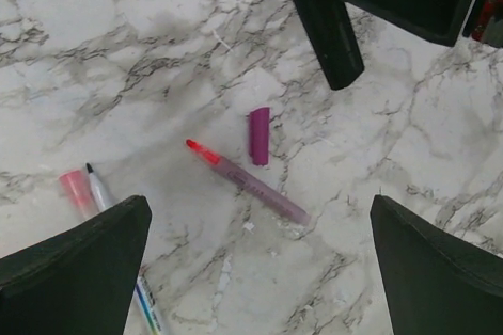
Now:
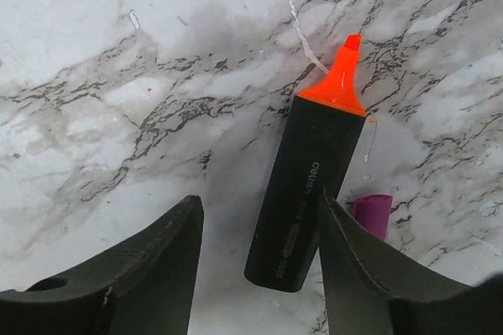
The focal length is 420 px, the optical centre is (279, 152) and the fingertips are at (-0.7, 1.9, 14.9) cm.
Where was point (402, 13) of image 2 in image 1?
[261, 18]
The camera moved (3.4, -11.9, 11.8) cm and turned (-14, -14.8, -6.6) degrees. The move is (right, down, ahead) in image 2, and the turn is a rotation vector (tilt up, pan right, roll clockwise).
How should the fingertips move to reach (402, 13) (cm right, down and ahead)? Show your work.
Same point in image 1: (261, 18)
Lens distortion: small
Without the rotation = (261, 18) rotated by (14, 14.8, 6.6) degrees = (401, -109)
Parallax in y = -109 - 13 = -122 px
Pixels from centre = -109 - 152 = -261 px
Depth = (focal length · move down - pixels from centre · move ahead) / parallax = (420 · (-11.9) - (-261) · 11.8) / (-122) = (-4998 - (-3079.8)) / (-122) = -1918.2 / (-122) = 15.7 cm
Right of the camera = (x - centre x) · depth / focal length = (402 - 279) · 15.7 / 420 = 4.6 cm
Down from the camera = (y - centre y) · depth / focal length = (13 - 152) · 15.7 / 420 = -5.2 cm
Offset = (right, down, depth) - fingertips = (4.6, -5.2, 15.7) - (-0.7, 1.9, 14.9) = (5.3, -7.1, 0.8) cm
Between the fingers? no
